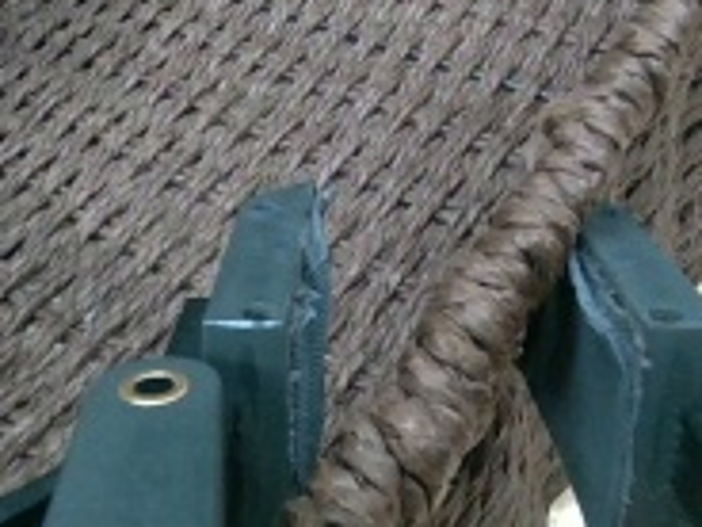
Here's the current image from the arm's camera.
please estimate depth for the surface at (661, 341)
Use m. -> 0.071 m
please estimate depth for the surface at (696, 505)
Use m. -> 0.071 m
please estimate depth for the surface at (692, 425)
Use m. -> 0.072 m
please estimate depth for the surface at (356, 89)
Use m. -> 0.238 m
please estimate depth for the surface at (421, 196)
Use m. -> 0.209 m
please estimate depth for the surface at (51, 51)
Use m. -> 0.267 m
